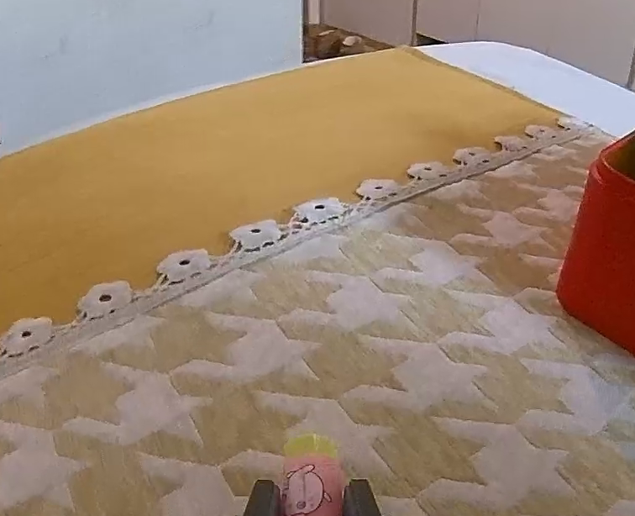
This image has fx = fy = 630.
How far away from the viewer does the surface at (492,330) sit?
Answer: In camera coordinates, the surface at (492,330) has a depth of 225 millimetres.
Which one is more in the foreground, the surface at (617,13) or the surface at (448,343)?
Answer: Of the surface at (448,343) and the surface at (617,13), the one nearer the lens is the surface at (448,343).
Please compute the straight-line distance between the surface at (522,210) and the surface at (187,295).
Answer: The actual distance between the surface at (522,210) and the surface at (187,295) is close to 163 millimetres.
